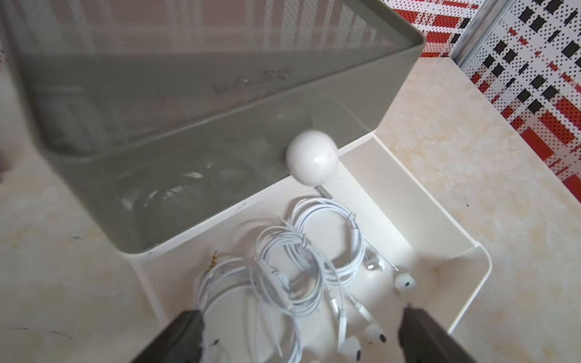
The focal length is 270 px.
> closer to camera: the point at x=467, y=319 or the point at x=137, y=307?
the point at x=137, y=307
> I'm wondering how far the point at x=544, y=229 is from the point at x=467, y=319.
0.218 m
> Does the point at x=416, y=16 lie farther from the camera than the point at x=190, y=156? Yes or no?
yes
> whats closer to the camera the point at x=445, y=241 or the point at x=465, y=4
the point at x=445, y=241
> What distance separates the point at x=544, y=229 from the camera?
0.402 m
